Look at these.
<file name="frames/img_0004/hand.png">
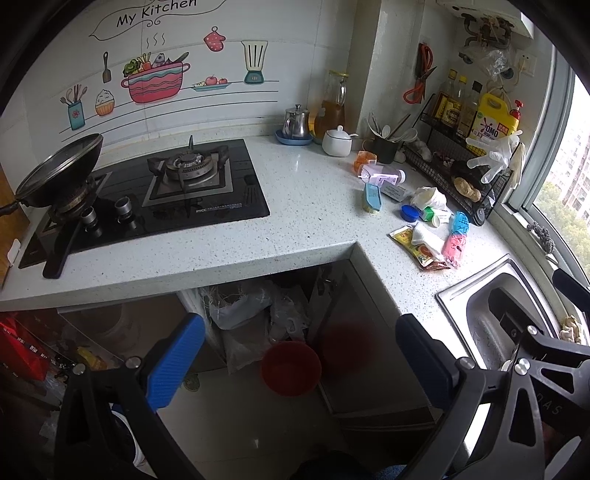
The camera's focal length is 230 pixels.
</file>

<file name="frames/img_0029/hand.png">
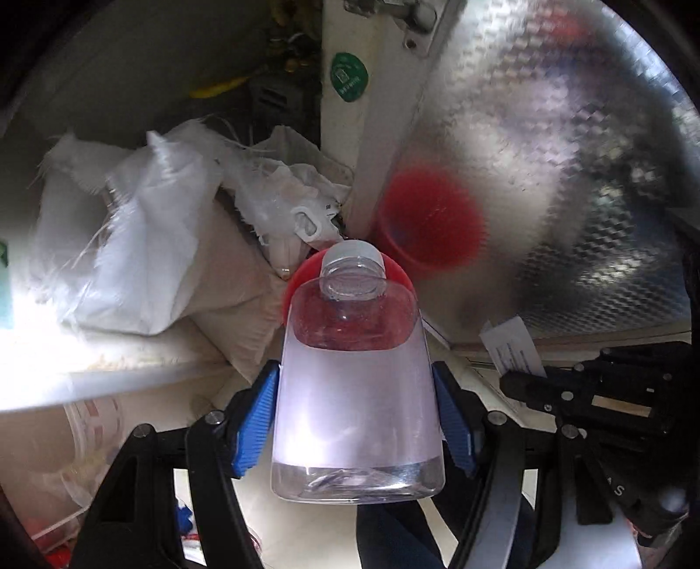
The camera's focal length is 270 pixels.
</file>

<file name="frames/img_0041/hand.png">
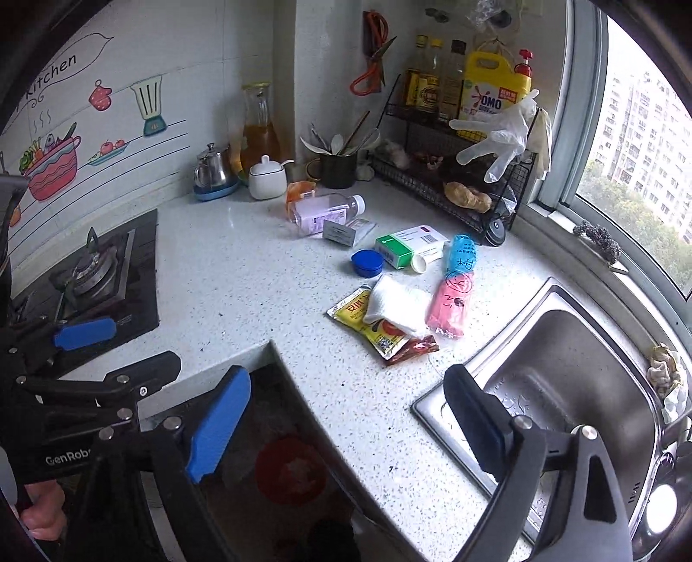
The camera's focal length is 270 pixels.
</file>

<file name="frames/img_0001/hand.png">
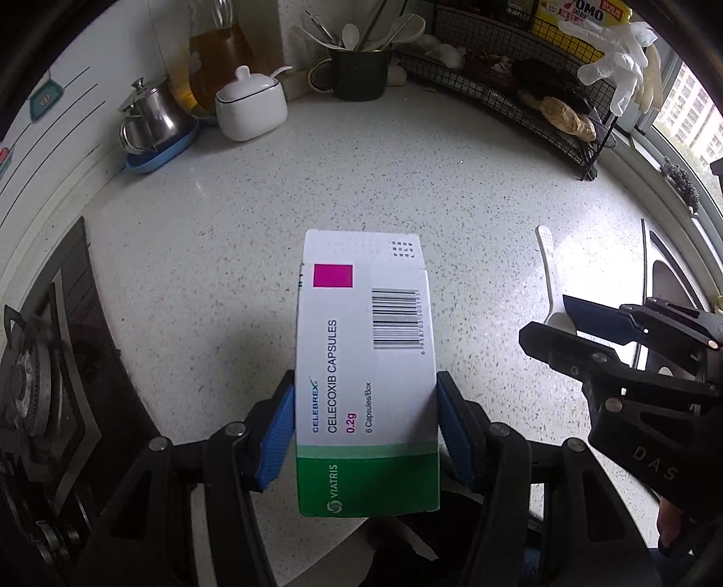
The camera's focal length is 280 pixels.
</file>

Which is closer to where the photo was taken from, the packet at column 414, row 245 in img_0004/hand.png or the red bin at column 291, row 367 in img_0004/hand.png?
the packet
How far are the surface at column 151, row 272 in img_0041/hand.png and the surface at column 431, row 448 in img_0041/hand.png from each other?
Roughly 49 cm in a straight line.
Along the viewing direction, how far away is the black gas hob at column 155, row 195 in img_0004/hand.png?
Maybe 44 cm.
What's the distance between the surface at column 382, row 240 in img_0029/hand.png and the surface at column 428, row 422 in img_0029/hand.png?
It's about 37 cm.
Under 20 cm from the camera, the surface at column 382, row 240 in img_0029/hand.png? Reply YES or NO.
NO
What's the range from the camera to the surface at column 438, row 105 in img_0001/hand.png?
The camera is 35 cm from the surface at column 438, row 105 in img_0001/hand.png.
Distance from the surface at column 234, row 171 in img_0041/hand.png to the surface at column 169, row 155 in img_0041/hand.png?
Approximately 20 cm.
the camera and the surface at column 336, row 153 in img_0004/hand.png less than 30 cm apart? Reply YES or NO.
NO
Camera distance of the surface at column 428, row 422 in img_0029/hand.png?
Somewhere near 9 cm.
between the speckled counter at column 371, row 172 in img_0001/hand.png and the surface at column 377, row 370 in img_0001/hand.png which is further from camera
The speckled counter at column 371, row 172 in img_0001/hand.png, by depth.
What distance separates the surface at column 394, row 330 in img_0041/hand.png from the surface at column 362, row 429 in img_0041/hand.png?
12 cm or so.
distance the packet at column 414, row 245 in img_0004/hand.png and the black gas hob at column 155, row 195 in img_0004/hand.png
Approximately 57 cm.
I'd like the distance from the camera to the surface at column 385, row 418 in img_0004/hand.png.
40 cm from the camera.
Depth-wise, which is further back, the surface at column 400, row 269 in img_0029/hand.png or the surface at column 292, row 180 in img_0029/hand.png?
The surface at column 400, row 269 in img_0029/hand.png is further away.
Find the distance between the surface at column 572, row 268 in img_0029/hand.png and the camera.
The surface at column 572, row 268 in img_0029/hand.png sits about 18 cm away.
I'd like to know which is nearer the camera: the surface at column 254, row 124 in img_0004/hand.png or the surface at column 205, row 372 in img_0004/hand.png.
the surface at column 254, row 124 in img_0004/hand.png
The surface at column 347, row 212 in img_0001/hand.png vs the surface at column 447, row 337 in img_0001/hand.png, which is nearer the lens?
The surface at column 447, row 337 in img_0001/hand.png, I think.
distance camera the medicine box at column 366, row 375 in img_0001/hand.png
Maybe 10 cm.
